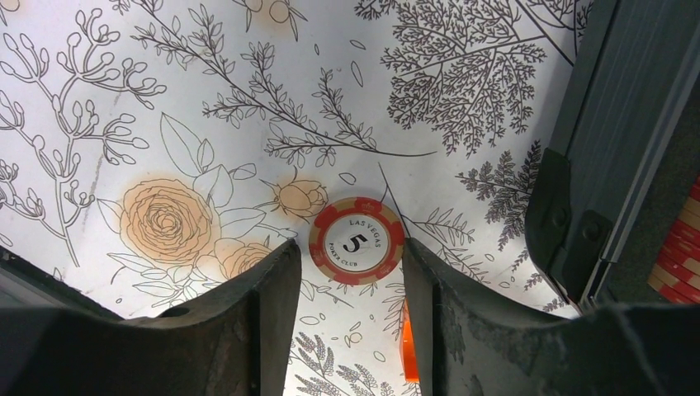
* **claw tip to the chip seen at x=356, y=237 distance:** 0.4 cm
